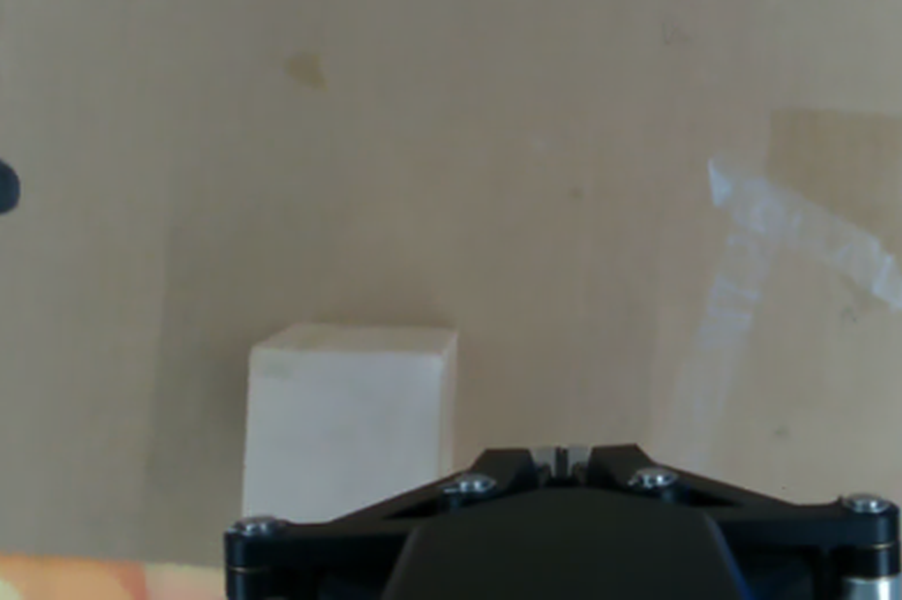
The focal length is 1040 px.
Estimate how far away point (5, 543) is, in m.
0.384
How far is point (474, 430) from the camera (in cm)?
38.8
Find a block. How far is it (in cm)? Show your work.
Location: (347, 381)
Opposite edges: (247, 420), (450, 426)
Apparent span = √((450 − 247)² + (426 − 420)²) = 203 px
Actual span ≈ 6.3 cm
Distance from the camera = focal length × actual span / apparent span = 1040 × 6.3 / 203 = 32.3 cm
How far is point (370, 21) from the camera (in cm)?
39.1
